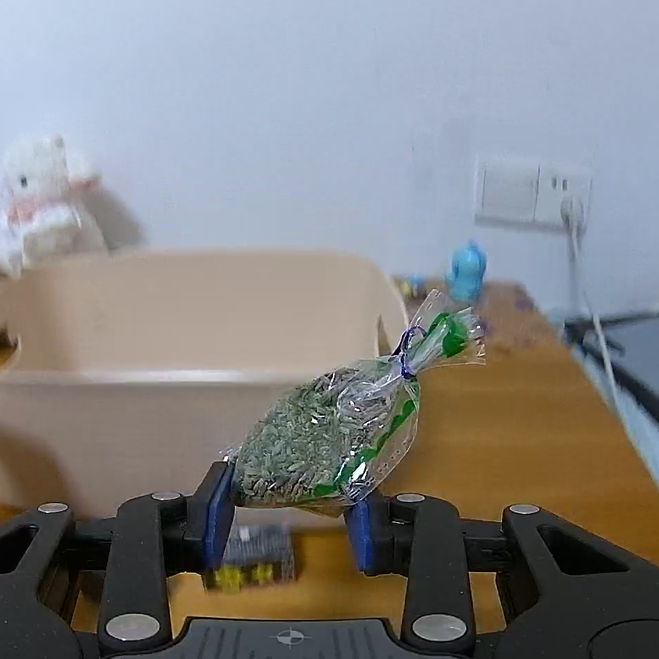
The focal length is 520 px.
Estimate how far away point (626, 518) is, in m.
0.291
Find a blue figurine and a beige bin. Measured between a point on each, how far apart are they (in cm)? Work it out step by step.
Blue figurine: at (468, 261), depth ≈ 60.0 cm
Beige bin: at (144, 361), depth ≈ 45.2 cm
Difference in the image plane ≈ 36.7 cm
Depth difference = 60.0 - 45.2 = 14.8 cm
Straight-line distance = √(difference in the image plane² + depth difference²) = √(36.7² + 14.8²) = 39.6 cm
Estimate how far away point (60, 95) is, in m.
0.612
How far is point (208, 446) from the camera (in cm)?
25.3
